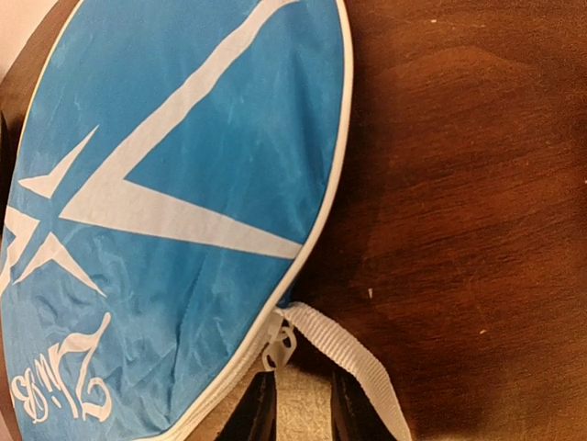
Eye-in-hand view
Compute the x-y correction (gripper frame, no approach) needed to point the gripper at the bag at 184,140. Measure in cm.
left by 4.6 cm; up by 6.9 cm
Need the vertical delta between the gripper's pointing axis and the white strap at 331,339 in gripper coordinates. Measure in cm.
up by 1.7 cm
Find the distance between the white strap at 331,339 and the camera. Measure in cm.
9.0 cm
How much lateral travel brings the tool tip in line with the white strap at 331,339 (cm)?
right by 0.9 cm
